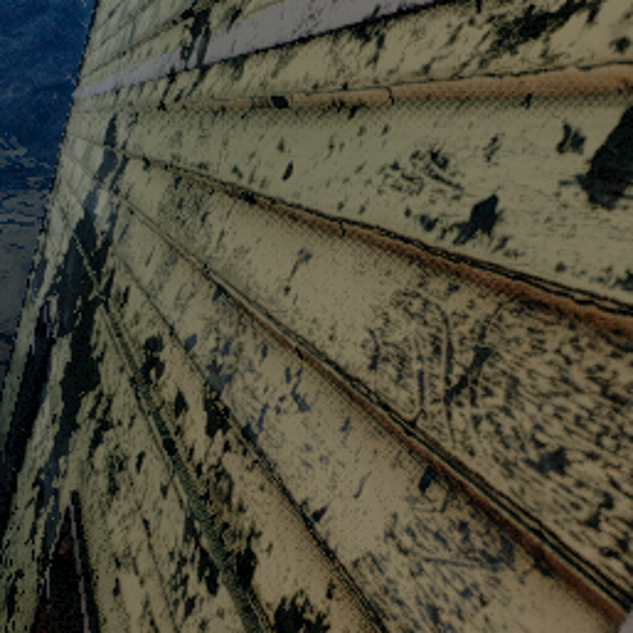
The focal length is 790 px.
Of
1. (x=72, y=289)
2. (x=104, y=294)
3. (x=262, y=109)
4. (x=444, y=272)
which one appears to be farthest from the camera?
(x=72, y=289)

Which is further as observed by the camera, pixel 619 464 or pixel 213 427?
pixel 213 427

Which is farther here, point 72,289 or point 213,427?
point 72,289

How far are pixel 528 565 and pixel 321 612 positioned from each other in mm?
421

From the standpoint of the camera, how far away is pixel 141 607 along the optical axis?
71.9 inches

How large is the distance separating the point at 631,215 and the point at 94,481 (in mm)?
2456

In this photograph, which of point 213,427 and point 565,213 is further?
point 213,427

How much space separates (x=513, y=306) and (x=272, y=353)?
2.32ft

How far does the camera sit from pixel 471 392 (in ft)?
2.92

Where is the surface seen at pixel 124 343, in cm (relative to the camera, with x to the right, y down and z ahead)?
(-72, 11, 296)

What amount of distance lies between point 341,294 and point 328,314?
0.12 ft

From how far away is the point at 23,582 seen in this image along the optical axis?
3.96m

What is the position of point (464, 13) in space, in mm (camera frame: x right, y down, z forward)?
(200, -398, 1199)

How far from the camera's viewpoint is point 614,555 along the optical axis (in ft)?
2.06

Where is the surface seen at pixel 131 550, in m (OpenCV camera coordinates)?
(-0.51, 0.64, 2.06)

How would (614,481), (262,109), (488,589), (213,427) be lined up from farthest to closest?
(262,109), (213,427), (488,589), (614,481)

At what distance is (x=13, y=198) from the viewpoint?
75.2 ft

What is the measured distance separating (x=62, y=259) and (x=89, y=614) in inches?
176

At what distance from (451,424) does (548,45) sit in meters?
0.43

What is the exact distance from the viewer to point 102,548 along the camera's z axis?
7.94 ft

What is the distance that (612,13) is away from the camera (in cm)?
88

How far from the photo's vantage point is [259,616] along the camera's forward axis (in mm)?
1235

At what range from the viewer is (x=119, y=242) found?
3.64 metres
